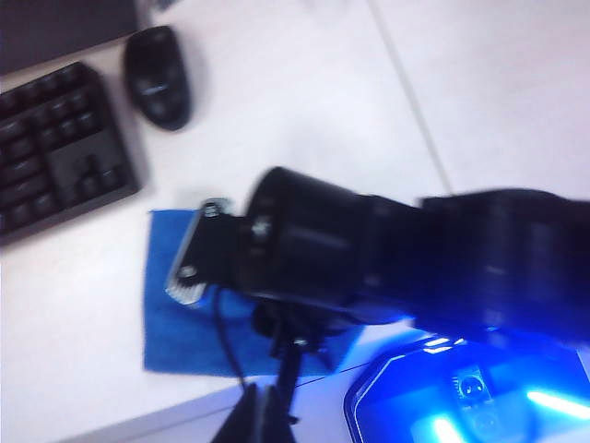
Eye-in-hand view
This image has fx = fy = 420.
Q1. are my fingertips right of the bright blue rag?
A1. yep

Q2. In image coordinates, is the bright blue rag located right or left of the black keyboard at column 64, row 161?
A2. right

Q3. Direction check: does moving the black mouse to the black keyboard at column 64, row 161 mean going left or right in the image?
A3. left

